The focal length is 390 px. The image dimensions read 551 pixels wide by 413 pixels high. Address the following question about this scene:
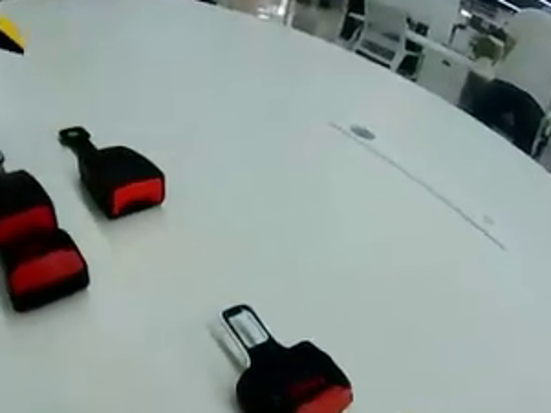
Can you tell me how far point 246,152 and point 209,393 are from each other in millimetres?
319

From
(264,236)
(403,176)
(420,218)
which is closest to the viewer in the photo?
(264,236)

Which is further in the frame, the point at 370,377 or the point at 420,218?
the point at 420,218

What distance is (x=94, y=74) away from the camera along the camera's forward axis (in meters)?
0.578

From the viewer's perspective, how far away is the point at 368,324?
0.931ft

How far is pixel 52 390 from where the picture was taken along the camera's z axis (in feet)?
0.537

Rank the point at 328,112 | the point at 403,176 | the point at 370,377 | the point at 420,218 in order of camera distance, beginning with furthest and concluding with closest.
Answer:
the point at 328,112, the point at 403,176, the point at 420,218, the point at 370,377

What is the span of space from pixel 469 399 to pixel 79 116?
519mm

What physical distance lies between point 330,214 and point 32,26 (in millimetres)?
934

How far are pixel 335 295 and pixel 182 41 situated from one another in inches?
29.19

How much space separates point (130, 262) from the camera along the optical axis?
0.859 ft

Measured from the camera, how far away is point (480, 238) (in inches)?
19.17

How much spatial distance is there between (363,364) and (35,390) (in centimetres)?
20.9

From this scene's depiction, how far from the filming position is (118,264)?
0.256 m

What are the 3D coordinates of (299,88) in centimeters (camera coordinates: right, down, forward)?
(5.7, -23.6, 76.0)

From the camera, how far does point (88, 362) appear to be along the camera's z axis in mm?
186

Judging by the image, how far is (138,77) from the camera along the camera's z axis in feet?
1.968

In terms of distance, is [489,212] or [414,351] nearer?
[414,351]

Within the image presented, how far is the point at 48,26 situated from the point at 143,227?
872 millimetres

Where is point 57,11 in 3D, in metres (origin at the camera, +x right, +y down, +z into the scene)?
(-0.643, -0.669, 1.008)

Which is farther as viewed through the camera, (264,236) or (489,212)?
(489,212)

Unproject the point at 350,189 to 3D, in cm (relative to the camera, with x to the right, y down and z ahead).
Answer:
(9.1, -2.2, 46.6)

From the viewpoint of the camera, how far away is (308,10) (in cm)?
503.5
